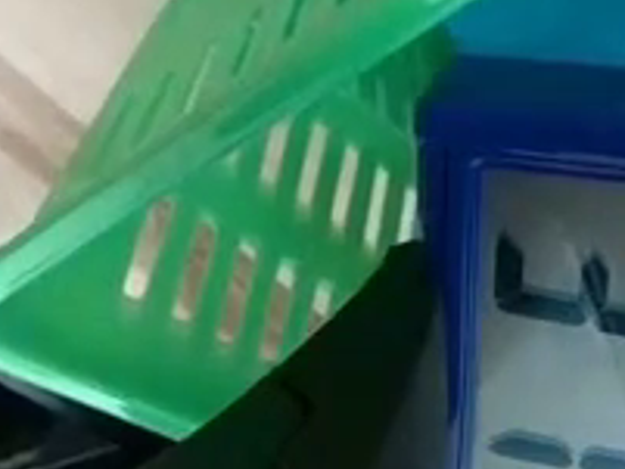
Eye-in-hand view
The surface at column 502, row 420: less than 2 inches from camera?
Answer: No.
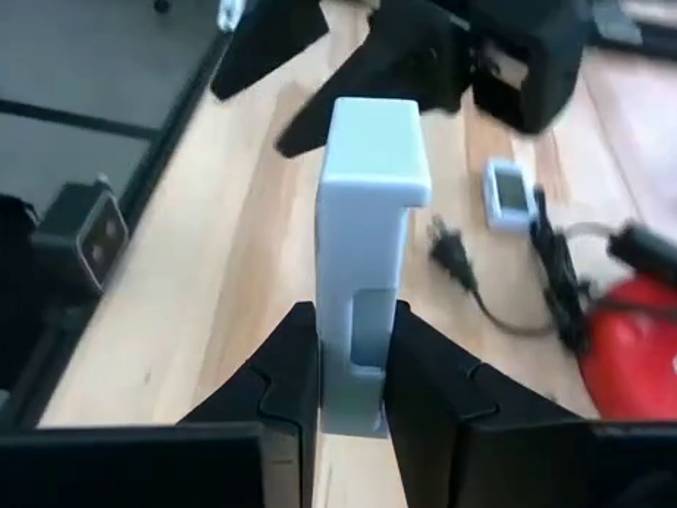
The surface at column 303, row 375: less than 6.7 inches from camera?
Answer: Yes.
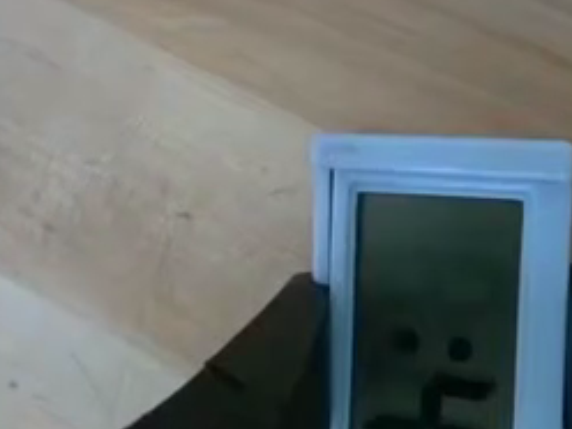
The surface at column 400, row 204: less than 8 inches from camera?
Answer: Yes.
